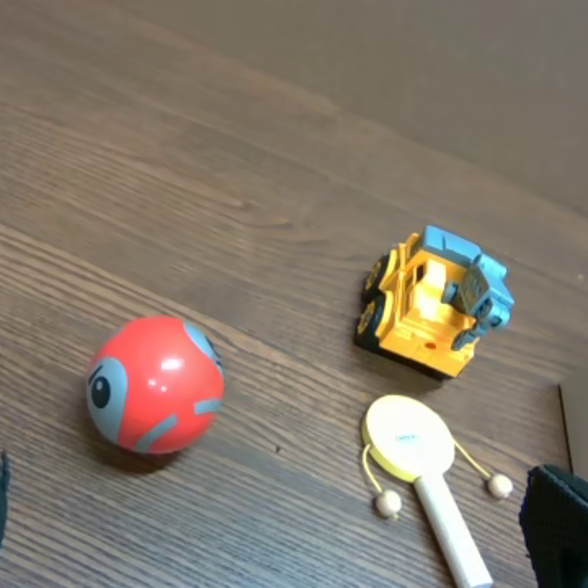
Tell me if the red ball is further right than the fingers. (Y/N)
N.
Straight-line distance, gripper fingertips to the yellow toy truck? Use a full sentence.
The gap from the gripper tips to the yellow toy truck is around 22.3 cm.
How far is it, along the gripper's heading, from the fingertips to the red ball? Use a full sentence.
Ignoring sideways offset, the red ball is ahead of the fingertips along the approach axis by 10.1 cm.
